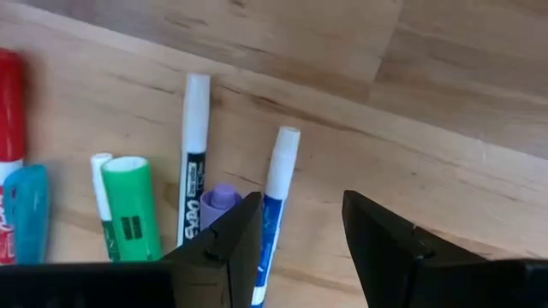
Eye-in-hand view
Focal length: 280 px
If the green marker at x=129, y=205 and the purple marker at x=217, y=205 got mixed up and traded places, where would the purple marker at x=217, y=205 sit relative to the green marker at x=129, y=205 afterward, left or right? left
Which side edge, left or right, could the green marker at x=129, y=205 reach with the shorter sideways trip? left
